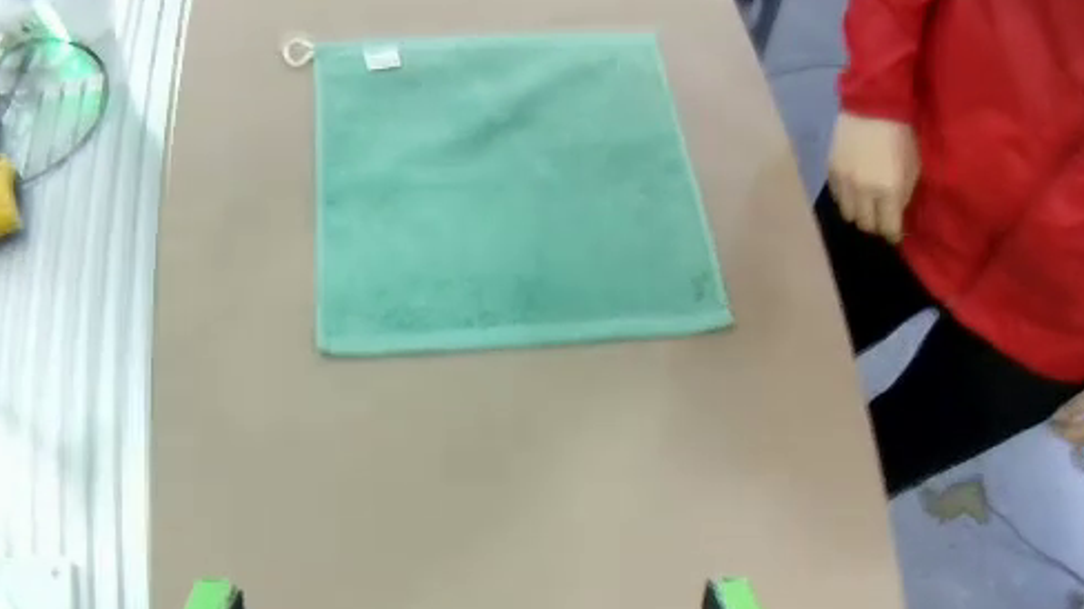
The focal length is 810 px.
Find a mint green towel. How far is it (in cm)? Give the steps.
Location: (509, 196)
Edges: (318, 199), (696, 187)
Size in pixels = √((696 − 318)² + (199 − 187)²) = 378 px
Physical size ≈ 34.2 cm
Depth = focal length × physical size / size in pixels = 810 × 34.2 / 378 = 73.3 cm
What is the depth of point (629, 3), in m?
0.784
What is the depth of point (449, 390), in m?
0.625
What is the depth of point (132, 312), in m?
0.784
